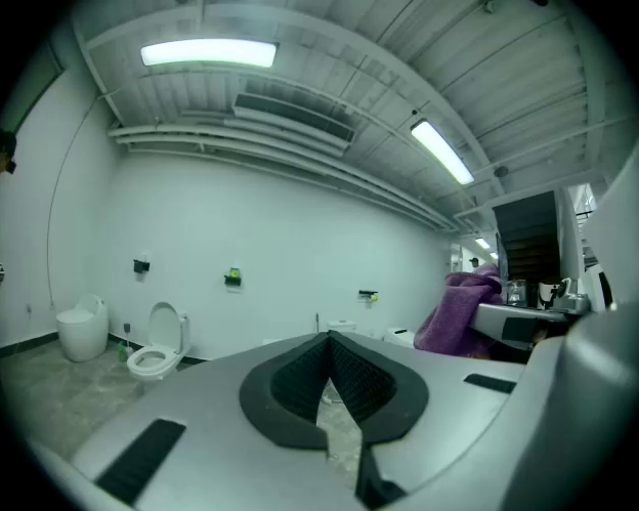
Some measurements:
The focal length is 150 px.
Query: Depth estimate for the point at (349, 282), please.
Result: Approximately 2.18 meters.
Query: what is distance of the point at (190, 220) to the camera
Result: Approximately 1.50 meters.
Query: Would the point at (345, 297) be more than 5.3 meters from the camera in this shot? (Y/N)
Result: N.
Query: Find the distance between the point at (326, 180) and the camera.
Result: Approximately 2.14 meters.
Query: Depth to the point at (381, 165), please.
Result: Approximately 2.04 meters.
